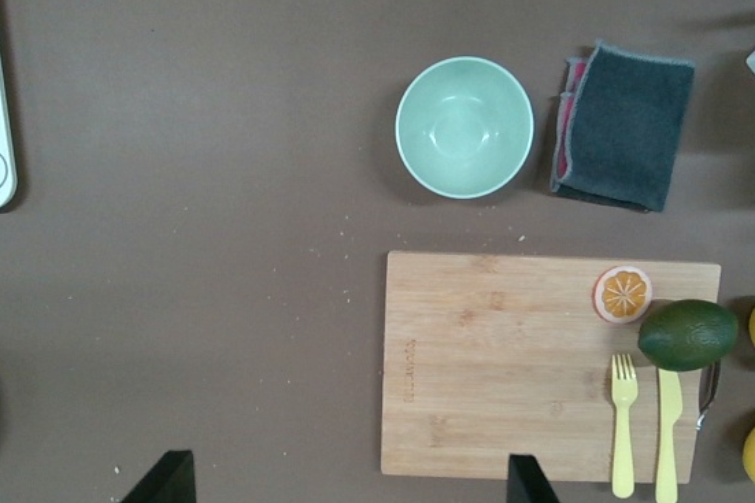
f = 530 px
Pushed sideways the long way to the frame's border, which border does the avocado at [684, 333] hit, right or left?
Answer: Left
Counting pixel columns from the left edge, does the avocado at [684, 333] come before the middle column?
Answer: No
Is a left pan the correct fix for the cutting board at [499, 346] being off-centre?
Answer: No
